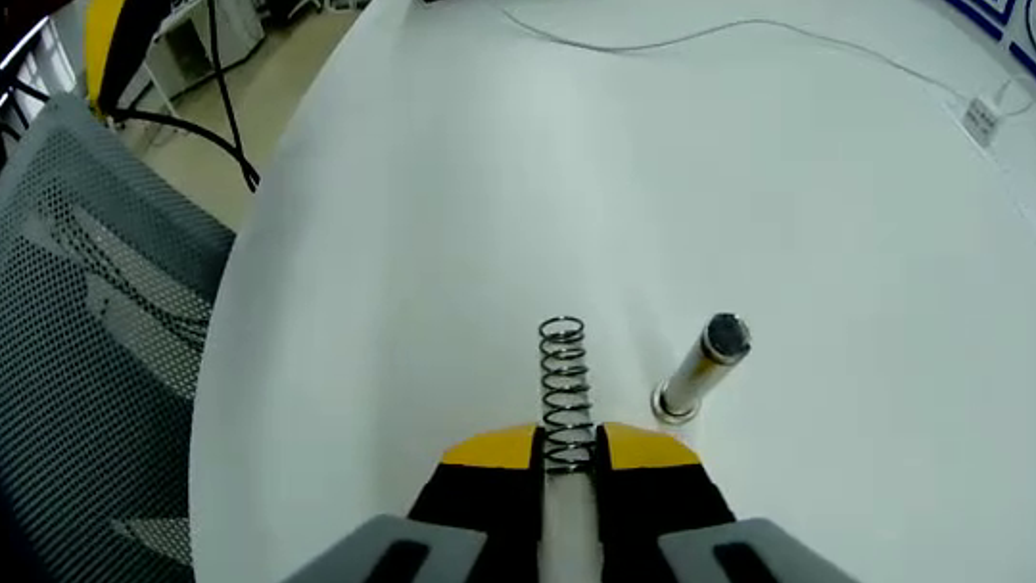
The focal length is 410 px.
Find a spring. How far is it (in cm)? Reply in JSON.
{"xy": [563, 371], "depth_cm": 13.1}
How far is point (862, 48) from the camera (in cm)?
30.4
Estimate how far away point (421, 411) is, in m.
0.123
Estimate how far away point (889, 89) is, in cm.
25.7
